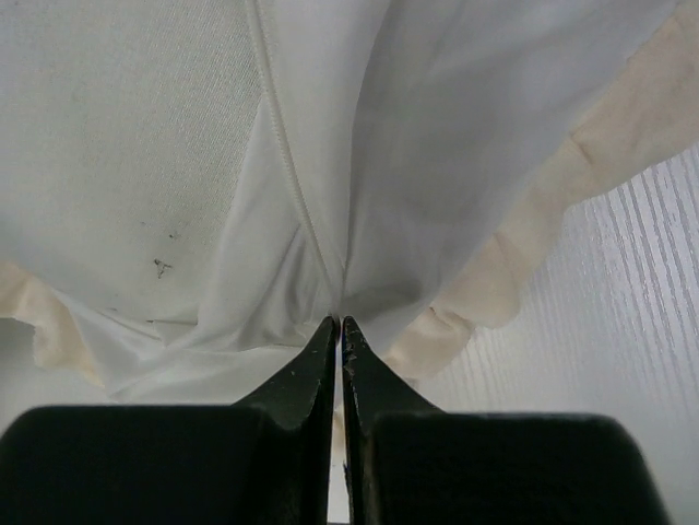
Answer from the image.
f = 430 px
**Question:** Based on this photo, what's the distance between the pillowcase located at (x=437, y=143) and the point at (x=673, y=284)? Use cm. Format: JSON
**Answer:** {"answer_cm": 13.0}

**Question:** Please tell me the depth of the pillowcase located at (x=437, y=143) as seen from the camera. Use cm. Format: JSON
**Answer:** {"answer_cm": 14.4}

**Question:** Is the point at (x=698, y=363) out past 40 centimetres from the camera? Format: JSON
**Answer:** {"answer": false}

**Question:** Which sits closer to the camera, the point at (x=505, y=374) or the point at (x=673, y=284), in this frame? Format: JSON
**Answer:** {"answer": "point at (x=673, y=284)"}

**Question:** What's the distance to the point at (x=249, y=126) from the camera position? Use cm. Format: JSON
**Answer:** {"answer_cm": 12.8}

**Question:** In this picture, how far from the camera is the point at (x=536, y=159)? Use cm. Format: JSON
**Answer:** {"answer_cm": 15.8}

**Question:** In terms of distance from the camera, does the point at (x=650, y=455) exceed the point at (x=178, y=44)? Format: JSON
**Answer:** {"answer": true}

**Question:** What is the Euclidean distance between the point at (x=650, y=455) and the point at (x=505, y=374)? Use cm. Format: JSON
**Answer:** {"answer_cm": 7.3}

